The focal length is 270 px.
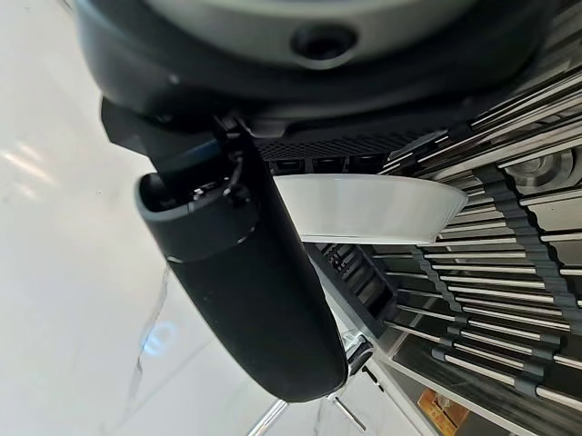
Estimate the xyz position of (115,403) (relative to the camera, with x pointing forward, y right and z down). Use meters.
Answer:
(0.410, -0.262, 0.263)

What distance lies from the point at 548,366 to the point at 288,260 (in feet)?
0.920

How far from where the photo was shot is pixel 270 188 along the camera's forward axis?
6.1cm

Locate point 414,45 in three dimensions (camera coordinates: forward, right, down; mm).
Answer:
(43, 19, -28)

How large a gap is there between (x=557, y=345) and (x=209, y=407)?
0.468 m

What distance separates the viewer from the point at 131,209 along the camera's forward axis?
1.428 feet

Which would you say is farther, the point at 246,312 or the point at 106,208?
the point at 106,208

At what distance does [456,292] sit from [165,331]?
1.375 feet

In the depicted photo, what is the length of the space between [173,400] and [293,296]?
49.0 centimetres

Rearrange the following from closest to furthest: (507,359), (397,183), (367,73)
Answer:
(367,73) → (397,183) → (507,359)

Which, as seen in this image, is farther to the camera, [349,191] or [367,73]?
[349,191]

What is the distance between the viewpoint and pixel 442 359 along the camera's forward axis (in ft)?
1.006

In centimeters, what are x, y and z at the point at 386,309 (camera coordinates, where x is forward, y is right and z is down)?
(40.4, 14.1, 12.0)

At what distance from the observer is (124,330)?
1.379 ft

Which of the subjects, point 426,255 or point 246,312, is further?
point 426,255

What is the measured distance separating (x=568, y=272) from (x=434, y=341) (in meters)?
0.184

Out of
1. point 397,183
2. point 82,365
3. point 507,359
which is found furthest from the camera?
point 82,365

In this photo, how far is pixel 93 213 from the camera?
0.418m

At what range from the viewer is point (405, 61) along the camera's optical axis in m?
0.045

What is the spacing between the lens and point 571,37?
0.384ft

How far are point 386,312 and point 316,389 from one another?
357 mm

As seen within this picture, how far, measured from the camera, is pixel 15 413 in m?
0.364

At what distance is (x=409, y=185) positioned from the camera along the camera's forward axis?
0.501 ft
